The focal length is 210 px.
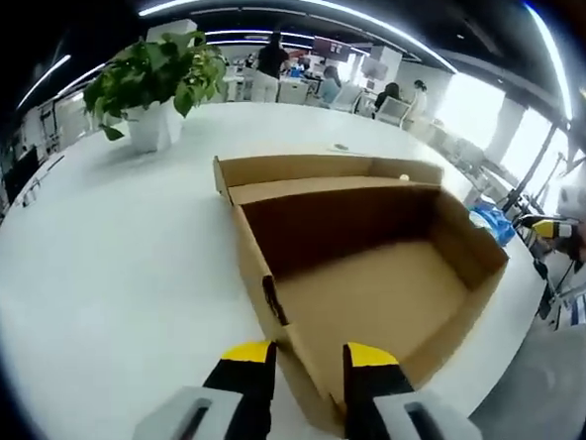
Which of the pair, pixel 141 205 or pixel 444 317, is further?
pixel 141 205

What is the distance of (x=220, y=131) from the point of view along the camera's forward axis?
511 mm

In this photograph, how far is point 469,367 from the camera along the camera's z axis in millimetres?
130

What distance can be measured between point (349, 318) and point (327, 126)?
653 millimetres

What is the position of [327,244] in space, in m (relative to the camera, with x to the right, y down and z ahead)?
(0.035, 0.024, 0.208)

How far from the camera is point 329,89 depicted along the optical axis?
7.325 feet

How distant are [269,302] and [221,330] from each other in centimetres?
8.9

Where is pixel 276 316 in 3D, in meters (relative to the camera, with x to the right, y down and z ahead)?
(-0.009, 0.049, 0.098)

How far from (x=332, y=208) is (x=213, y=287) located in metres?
0.136

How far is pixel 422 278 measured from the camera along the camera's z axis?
0.208 m

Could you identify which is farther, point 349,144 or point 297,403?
point 349,144

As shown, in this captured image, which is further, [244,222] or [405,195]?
[405,195]

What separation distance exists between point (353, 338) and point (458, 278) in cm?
19.4

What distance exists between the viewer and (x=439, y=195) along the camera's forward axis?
0.798 ft

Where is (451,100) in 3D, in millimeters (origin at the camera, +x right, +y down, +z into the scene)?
(3201, -2695, 2898)

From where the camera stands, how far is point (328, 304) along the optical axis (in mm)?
174

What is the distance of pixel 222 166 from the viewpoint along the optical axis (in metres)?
0.246

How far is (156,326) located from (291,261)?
0.149 metres

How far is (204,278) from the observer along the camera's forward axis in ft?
0.631

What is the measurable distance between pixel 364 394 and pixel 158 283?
0.684 feet

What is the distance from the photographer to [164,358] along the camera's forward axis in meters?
0.125

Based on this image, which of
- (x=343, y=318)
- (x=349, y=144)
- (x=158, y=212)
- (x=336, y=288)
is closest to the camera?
(x=343, y=318)

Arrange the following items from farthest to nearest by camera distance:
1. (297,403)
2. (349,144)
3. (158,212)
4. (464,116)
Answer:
(464,116)
(349,144)
(158,212)
(297,403)
